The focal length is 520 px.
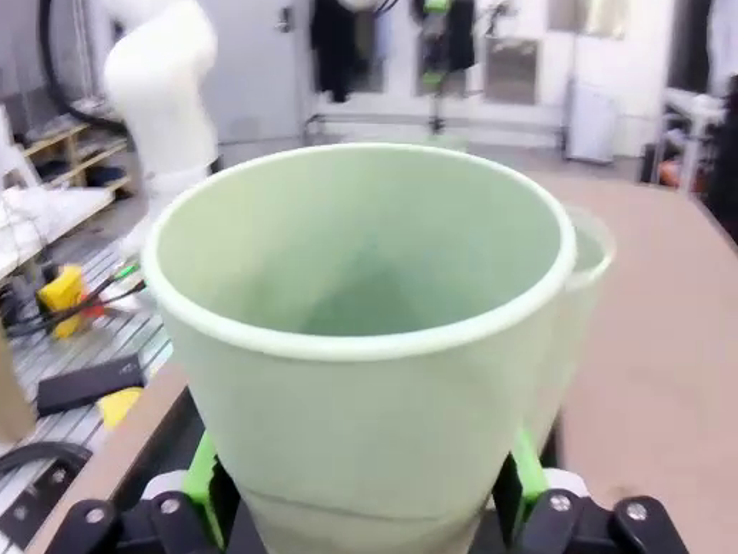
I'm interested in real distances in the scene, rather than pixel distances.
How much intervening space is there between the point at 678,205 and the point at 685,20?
143.27 inches

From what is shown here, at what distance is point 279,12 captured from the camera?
3579 mm

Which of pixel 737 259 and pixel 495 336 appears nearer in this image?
pixel 495 336

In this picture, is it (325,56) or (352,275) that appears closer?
(352,275)

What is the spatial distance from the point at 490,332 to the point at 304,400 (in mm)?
28

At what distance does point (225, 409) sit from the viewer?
0.082 meters

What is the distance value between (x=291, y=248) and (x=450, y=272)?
0.041 meters

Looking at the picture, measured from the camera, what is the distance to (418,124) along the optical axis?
3.885 meters

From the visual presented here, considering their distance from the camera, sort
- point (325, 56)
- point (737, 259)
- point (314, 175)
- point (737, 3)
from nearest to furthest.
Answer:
point (314, 175), point (737, 259), point (737, 3), point (325, 56)

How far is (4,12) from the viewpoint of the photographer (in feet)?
7.695

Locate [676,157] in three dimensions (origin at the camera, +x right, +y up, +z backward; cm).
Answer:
(187.3, 73.6, -272.1)

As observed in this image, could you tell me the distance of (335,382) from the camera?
0.068 meters

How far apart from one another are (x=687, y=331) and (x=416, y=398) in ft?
1.498

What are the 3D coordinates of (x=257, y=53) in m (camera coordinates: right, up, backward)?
(-0.875, 1.766, -3.761)

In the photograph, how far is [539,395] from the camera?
22.3 cm

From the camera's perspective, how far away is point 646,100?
3.459 m

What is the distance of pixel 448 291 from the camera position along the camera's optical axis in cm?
13.2

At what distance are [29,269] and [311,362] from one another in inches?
36.74

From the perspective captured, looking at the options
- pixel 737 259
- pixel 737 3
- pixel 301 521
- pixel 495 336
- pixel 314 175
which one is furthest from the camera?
pixel 737 3

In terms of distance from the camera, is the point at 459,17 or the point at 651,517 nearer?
the point at 651,517

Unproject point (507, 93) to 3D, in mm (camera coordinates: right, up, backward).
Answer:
(1049, 1389, -3652)

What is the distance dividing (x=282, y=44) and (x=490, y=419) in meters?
4.115

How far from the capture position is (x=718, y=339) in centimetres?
40.8
